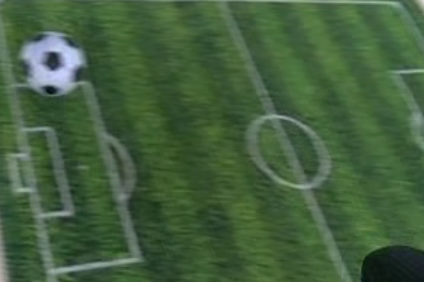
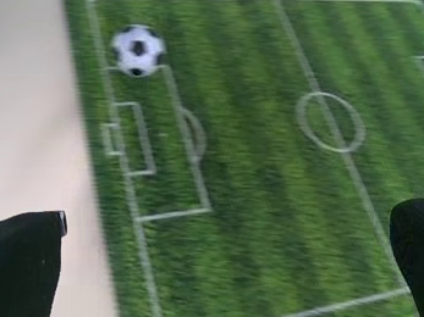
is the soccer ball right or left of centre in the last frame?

Left

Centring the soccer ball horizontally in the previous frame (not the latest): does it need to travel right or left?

Right

